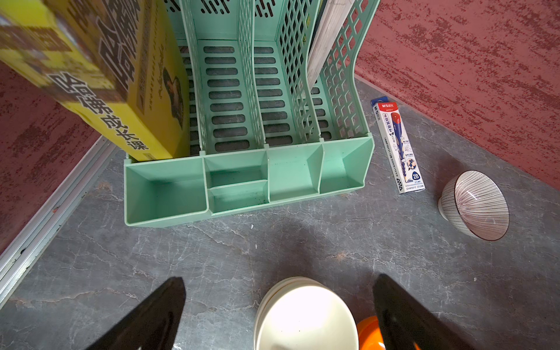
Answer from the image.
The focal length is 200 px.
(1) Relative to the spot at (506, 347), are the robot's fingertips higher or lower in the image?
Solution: Higher.
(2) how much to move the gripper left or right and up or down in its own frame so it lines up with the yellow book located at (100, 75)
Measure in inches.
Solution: Left 4.1 inches and up 3.3 inches.
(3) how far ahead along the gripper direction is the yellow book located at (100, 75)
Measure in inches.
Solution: Approx. 2.5 inches.
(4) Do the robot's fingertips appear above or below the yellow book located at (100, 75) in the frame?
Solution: Below.
